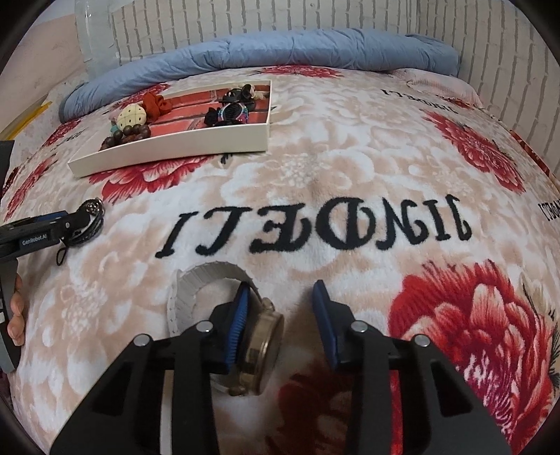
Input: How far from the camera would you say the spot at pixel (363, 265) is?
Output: Around 13.4 centimeters.
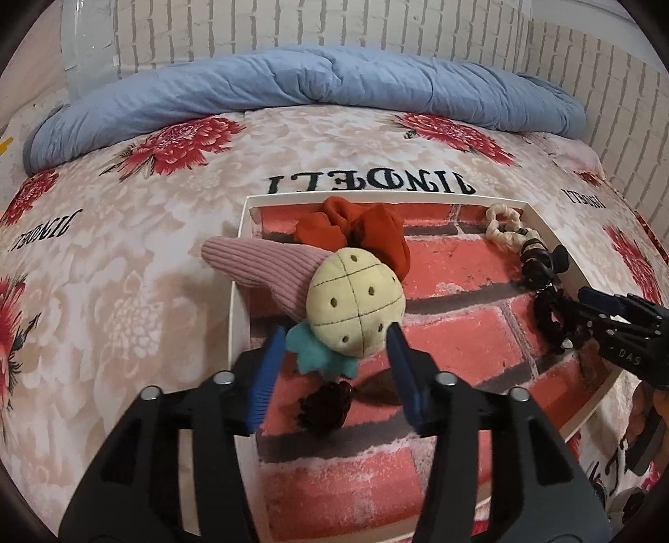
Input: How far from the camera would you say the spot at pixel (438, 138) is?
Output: Around 44.3 centimeters.
